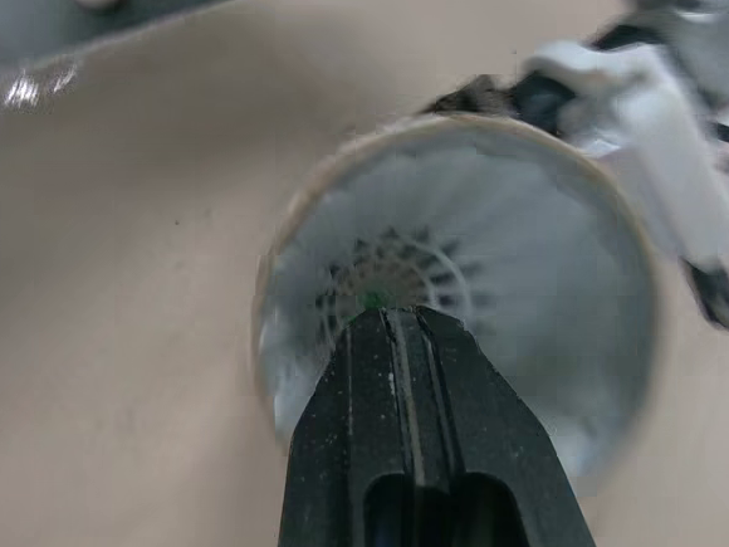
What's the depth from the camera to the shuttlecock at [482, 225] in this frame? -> Roughly 11.0 cm.
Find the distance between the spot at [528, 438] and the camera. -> Roughly 6.2 cm.
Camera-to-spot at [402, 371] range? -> Roughly 6.9 cm.
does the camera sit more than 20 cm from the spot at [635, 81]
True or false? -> False.
